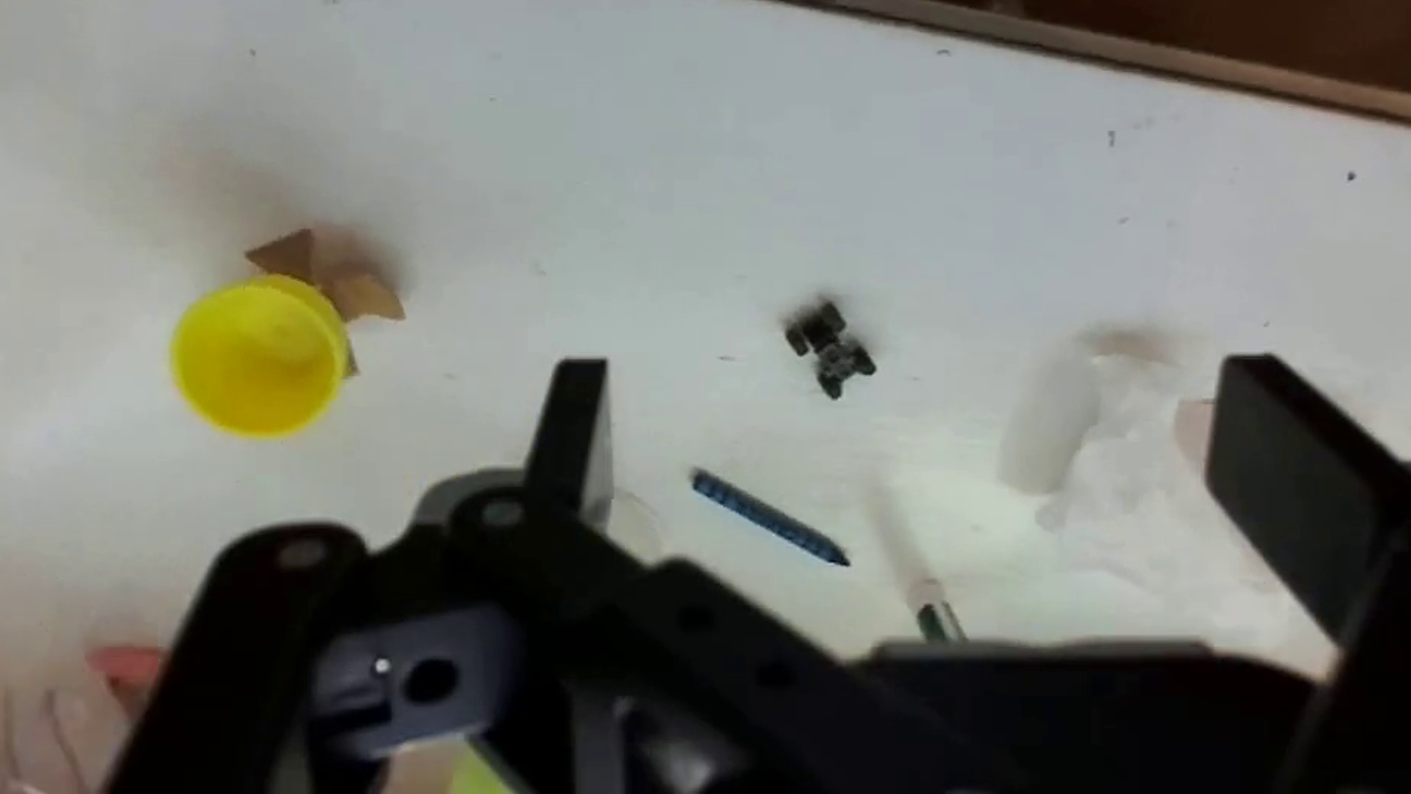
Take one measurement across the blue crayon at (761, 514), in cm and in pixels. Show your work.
Physical span ≈ 8.6 cm
Edge pixels: (691, 476), (850, 562)
Span in pixels = √((850 − 691)² + (562 − 476)²) = 181 px
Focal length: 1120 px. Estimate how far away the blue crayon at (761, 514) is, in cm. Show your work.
Depth = focal length × physical span / span in pixels = 1120 × 8.6 / 181 = 53.2 cm
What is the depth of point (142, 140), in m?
0.452
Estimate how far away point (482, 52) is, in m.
0.452
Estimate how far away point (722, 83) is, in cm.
46.1
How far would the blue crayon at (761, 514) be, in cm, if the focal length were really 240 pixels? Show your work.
Depth = focal length × physical span / span in pixels = 240 × 8.6 / 181 = 11.4 cm
